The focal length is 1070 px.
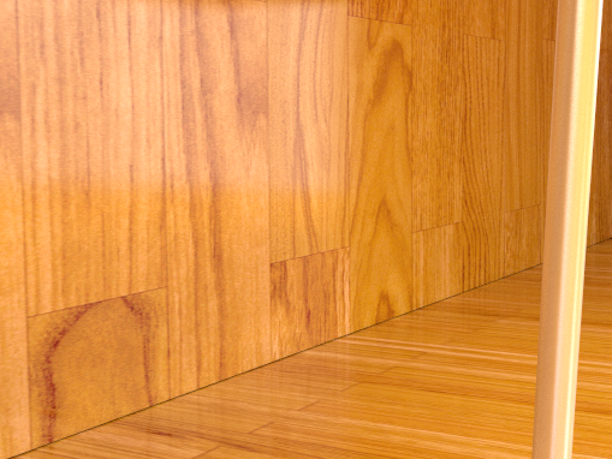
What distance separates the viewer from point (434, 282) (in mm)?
1012

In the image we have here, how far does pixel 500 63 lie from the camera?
3.72 feet

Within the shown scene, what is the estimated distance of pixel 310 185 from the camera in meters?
0.81

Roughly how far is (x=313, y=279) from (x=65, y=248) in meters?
0.27

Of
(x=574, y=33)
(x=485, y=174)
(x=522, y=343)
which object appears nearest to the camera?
(x=574, y=33)

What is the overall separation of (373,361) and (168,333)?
0.17 metres

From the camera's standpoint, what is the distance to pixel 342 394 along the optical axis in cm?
68

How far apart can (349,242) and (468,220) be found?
0.25m

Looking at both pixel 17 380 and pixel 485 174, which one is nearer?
pixel 17 380

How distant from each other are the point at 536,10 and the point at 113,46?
73 cm

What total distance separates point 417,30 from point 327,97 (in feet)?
0.57

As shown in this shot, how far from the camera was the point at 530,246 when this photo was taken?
1.24 m

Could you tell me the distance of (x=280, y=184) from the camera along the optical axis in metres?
0.77

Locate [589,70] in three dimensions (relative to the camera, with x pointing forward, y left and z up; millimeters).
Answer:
(292, -78, 44)

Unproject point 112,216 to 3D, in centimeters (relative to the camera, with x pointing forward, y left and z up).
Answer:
(62, 11, 1)

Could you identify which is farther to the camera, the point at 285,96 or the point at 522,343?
the point at 522,343

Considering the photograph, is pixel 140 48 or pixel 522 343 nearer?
pixel 140 48

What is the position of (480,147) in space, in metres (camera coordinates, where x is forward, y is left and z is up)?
(1.10, -0.18, 0.08)

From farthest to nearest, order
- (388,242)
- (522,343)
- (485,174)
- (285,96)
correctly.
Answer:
(485,174) → (388,242) → (522,343) → (285,96)

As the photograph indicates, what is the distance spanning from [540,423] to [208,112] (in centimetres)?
42

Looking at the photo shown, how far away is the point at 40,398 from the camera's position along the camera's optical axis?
1.89ft

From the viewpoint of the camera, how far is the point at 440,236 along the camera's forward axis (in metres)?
1.02

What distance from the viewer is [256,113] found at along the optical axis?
74cm
